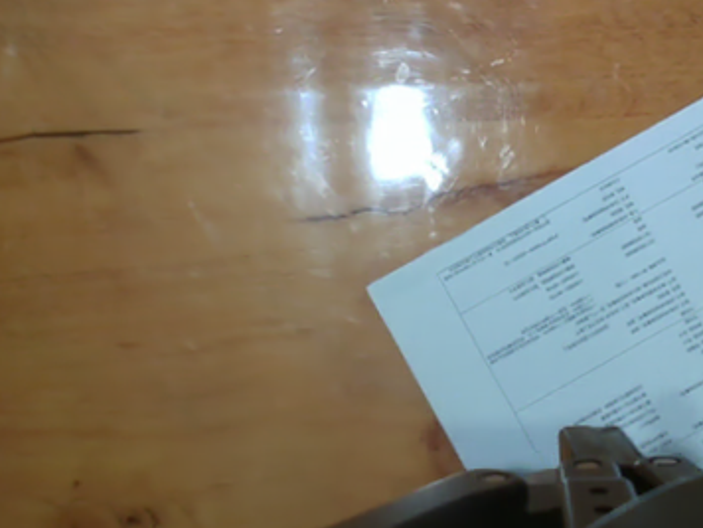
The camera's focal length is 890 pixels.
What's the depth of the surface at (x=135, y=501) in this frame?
54.9 cm from the camera.
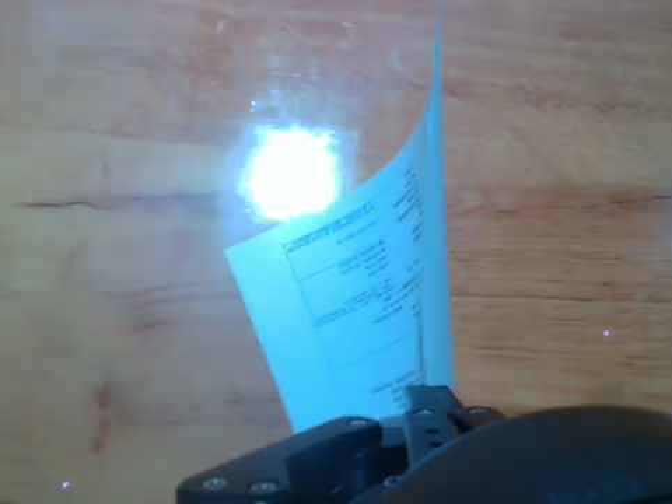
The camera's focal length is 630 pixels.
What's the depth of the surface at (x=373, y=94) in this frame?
46.8 cm from the camera.
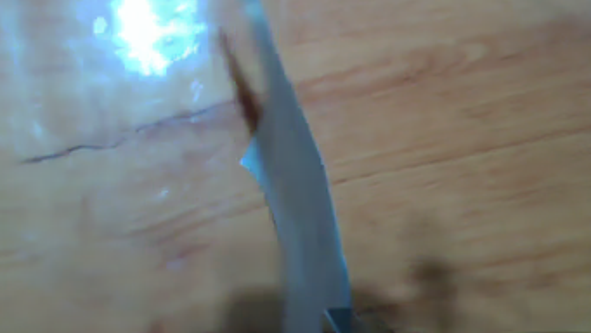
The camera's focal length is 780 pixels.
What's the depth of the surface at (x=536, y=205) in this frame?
58.5 cm from the camera.
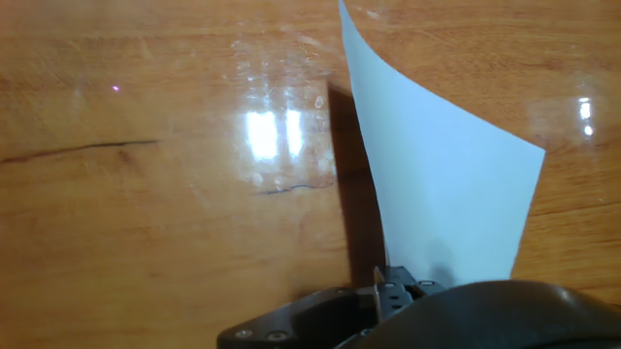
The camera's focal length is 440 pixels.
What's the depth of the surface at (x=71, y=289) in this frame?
41.6 cm from the camera.
